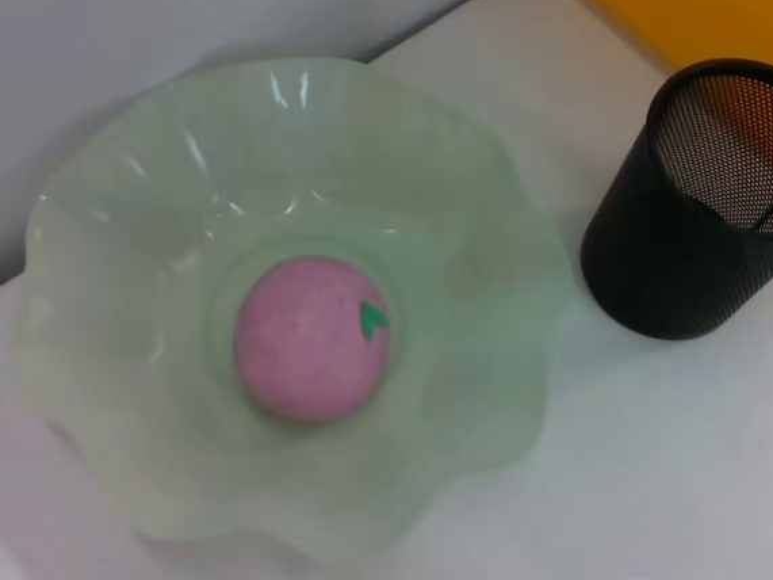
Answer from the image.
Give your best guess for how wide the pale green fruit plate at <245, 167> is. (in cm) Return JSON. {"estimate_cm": 21.2}
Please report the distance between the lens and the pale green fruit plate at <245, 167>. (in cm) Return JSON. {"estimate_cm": 38.9}
